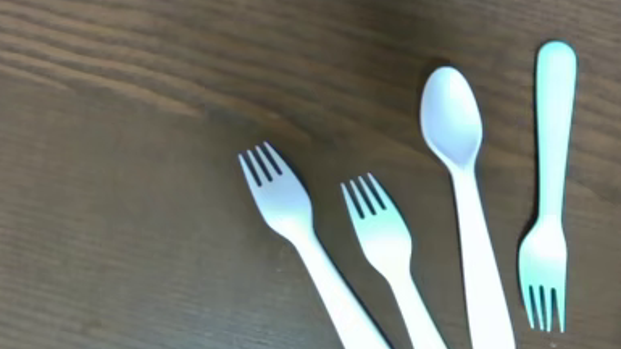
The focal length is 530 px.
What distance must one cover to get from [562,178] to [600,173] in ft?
0.082

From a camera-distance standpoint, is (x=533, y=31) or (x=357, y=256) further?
(x=533, y=31)

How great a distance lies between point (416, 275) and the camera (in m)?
0.277

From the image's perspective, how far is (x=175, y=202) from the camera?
282mm

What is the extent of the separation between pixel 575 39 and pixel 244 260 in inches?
8.96

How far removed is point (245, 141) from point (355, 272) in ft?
0.304

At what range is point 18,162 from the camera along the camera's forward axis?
285mm

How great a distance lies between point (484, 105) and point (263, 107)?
0.407ft

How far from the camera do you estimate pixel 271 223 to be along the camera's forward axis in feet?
0.908

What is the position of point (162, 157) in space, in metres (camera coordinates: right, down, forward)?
(-0.081, -0.009, 0.288)

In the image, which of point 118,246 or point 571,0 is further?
point 571,0

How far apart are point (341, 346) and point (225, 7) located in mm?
200

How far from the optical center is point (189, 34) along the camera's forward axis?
0.303 metres

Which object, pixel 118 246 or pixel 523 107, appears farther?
pixel 523 107

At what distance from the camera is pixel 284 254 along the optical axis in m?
0.278

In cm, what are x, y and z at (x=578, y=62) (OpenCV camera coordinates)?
(15.4, -6.4, 30.5)

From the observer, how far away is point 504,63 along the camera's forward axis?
0.303m

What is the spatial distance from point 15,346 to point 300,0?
244mm

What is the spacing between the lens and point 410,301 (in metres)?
0.272

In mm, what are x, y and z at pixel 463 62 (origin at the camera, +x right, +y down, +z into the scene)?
(87, -64, 303)

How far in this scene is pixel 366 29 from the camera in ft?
1.003
